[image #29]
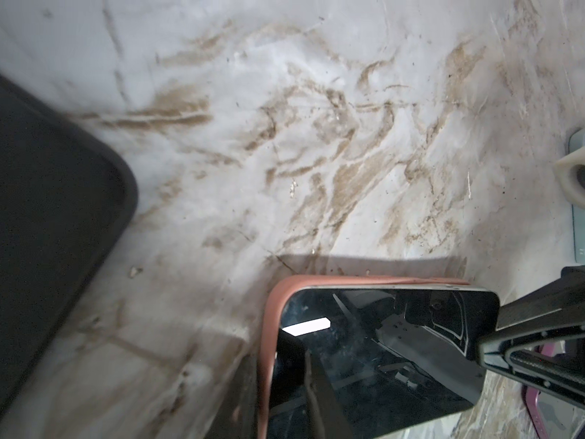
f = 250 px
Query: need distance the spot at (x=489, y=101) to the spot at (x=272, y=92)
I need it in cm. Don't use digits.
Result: Eighteen centimetres
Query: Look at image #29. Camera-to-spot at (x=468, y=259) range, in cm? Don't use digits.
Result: Eighteen centimetres
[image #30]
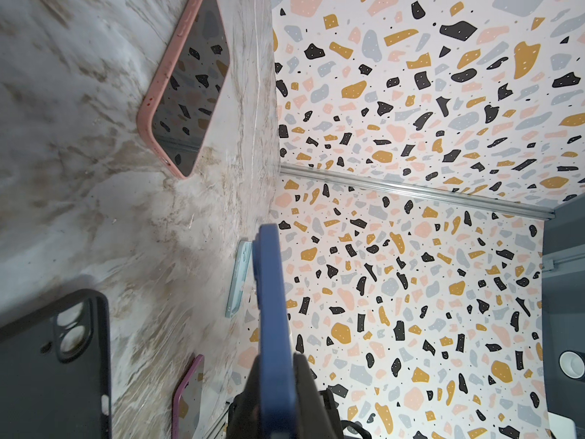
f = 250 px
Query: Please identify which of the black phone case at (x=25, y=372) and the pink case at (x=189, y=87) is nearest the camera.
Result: The black phone case
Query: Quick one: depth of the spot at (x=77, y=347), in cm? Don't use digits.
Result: Fifteen centimetres
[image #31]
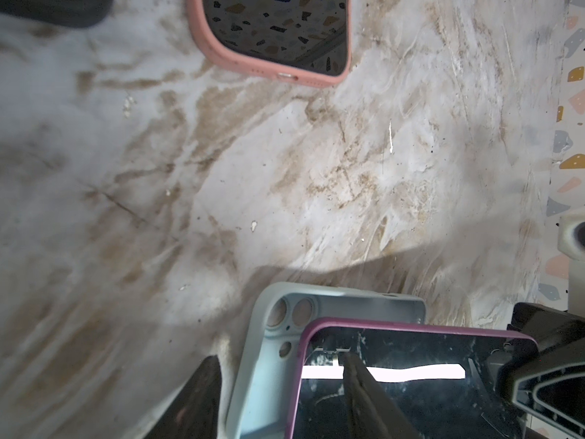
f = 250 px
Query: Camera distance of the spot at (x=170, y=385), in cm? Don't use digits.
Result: Nine centimetres
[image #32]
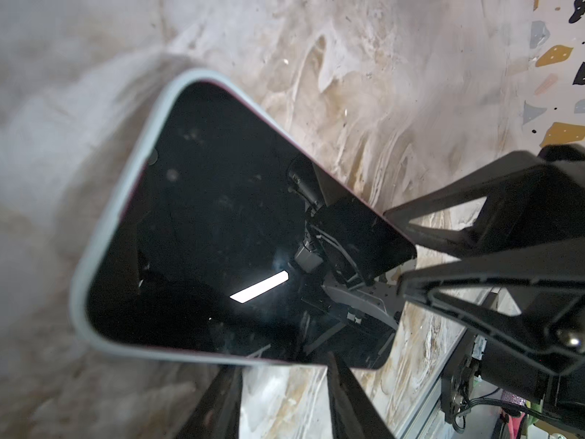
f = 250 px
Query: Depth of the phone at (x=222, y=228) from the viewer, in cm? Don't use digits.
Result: Eight centimetres
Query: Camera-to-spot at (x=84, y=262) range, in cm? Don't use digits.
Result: Six centimetres
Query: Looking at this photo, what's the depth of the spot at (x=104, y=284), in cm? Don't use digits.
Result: Six centimetres
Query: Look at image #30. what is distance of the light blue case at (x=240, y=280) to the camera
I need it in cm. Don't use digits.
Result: Fifty-one centimetres
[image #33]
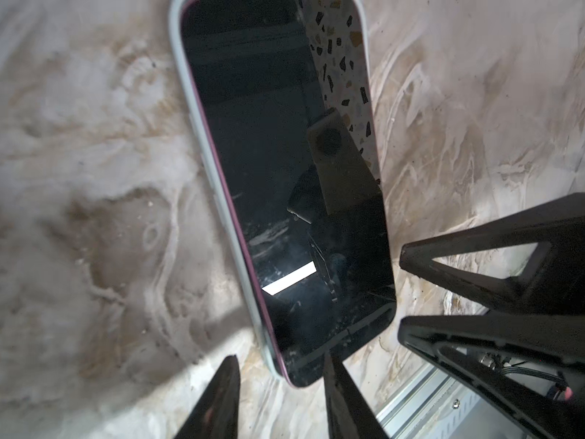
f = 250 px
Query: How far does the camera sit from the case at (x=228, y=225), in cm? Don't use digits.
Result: Ten centimetres
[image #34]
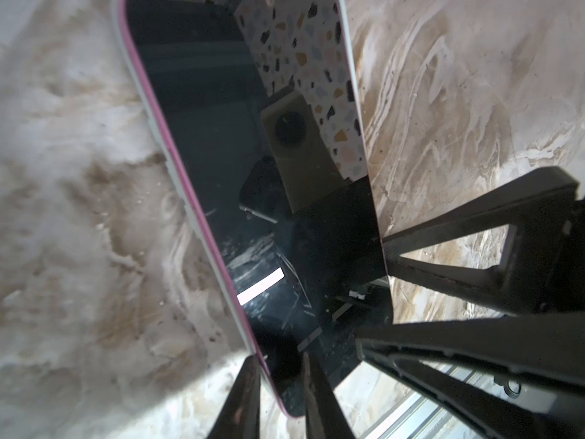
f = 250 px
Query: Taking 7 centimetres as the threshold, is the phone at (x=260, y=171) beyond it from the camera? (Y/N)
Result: Y
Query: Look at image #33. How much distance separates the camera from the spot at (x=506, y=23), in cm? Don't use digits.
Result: Eighteen centimetres
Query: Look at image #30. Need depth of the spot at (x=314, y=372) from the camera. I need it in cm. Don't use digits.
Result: Seventy-two centimetres
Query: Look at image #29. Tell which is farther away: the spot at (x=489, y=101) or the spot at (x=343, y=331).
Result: The spot at (x=489, y=101)
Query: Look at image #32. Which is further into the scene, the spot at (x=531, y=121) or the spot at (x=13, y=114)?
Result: The spot at (x=531, y=121)
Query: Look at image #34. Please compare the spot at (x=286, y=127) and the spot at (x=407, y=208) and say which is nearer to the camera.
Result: The spot at (x=286, y=127)
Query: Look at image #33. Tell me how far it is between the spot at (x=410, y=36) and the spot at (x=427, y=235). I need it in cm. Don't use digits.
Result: Eleven centimetres
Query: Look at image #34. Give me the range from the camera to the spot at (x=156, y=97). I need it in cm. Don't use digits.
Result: Seven centimetres
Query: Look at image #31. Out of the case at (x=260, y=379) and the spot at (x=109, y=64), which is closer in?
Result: The spot at (x=109, y=64)
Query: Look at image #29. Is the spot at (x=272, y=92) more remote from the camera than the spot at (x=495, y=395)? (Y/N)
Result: N
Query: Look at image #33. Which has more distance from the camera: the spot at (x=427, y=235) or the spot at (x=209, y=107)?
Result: The spot at (x=427, y=235)
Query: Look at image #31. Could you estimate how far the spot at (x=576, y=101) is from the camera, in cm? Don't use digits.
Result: Forty-eight centimetres
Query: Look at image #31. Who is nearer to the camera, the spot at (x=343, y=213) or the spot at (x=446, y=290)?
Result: The spot at (x=343, y=213)
